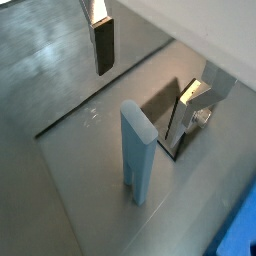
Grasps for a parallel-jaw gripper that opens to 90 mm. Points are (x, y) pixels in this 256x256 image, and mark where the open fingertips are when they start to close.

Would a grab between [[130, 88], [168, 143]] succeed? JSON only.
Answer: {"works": false, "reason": "misses"}

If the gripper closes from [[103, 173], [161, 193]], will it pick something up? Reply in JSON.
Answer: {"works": false, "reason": "misses"}

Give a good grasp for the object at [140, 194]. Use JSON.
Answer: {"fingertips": [[118, 110], [158, 176]]}

